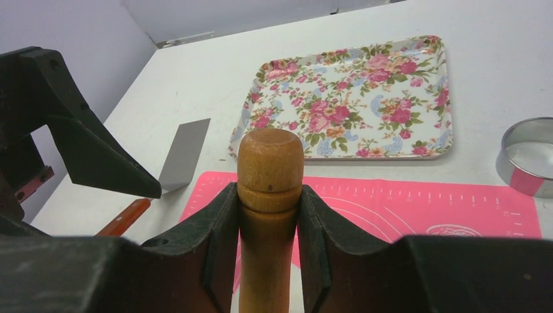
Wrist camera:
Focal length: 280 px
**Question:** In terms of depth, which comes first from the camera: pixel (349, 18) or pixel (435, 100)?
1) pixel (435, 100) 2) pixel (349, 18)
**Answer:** 1) pixel (435, 100)

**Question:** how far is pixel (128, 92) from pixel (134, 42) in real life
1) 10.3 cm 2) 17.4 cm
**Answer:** 2) 17.4 cm

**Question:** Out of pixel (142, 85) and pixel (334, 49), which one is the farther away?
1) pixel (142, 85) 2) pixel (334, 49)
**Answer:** 1) pixel (142, 85)

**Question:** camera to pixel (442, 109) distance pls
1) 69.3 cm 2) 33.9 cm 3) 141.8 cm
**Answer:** 2) 33.9 cm

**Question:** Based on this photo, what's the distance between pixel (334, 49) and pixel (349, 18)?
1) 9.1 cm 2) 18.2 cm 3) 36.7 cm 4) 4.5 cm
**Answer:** 1) 9.1 cm

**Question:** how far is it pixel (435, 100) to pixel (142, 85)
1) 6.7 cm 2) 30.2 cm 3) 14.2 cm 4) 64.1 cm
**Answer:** 4) 64.1 cm

